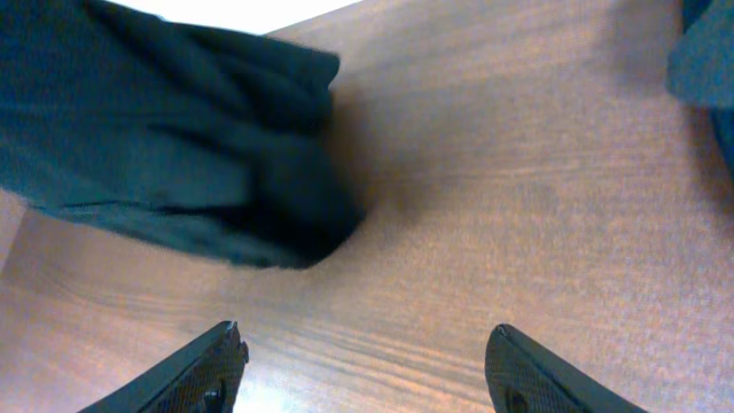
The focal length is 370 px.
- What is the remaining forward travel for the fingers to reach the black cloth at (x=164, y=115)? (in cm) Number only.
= 13.5
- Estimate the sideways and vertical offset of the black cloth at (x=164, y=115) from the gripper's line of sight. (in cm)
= left by 11.2 and up by 3.1
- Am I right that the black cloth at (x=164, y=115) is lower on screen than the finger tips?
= no
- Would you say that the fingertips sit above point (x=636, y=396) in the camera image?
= yes
